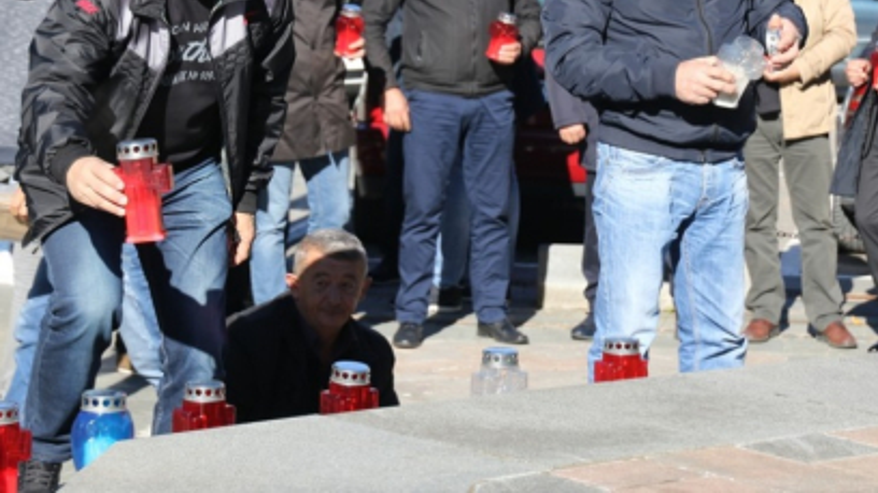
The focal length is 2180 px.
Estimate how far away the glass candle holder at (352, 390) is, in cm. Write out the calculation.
Opposite edges: (320, 393), (378, 393)
Actual span ≈ 15.5 cm
Apparent span = 378 - 320 = 58 px
Distance from the camera = focal length · actual span / apparent span = 2180 · 15.5 / 58 = 582.6 cm
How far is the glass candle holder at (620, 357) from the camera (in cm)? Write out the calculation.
Opposite edges: (594, 362), (647, 362)
Actual span ≈ 15.1 cm
Apparent span = 647 - 594 = 53 px
Distance from the camera = focal length · actual span / apparent span = 2180 · 15.1 / 53 = 621.1 cm
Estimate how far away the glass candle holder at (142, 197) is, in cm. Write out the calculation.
Opposite edges: (142, 137), (154, 243)
Actual span ≈ 25.0 cm
Apparent span = √((154 - 142)² + (243 - 137)²) = 107 px
Distance from the camera = focal length · actual span / apparent span = 2180 · 25.0 / 107 = 509.3 cm
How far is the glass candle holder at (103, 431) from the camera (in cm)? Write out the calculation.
Opposite edges: (86, 391), (86, 466)
Actual span ≈ 18.1 cm
Apparent span = 466 - 391 = 75 px
Distance from the camera = focal length · actual span / apparent span = 2180 · 18.1 / 75 = 526.1 cm
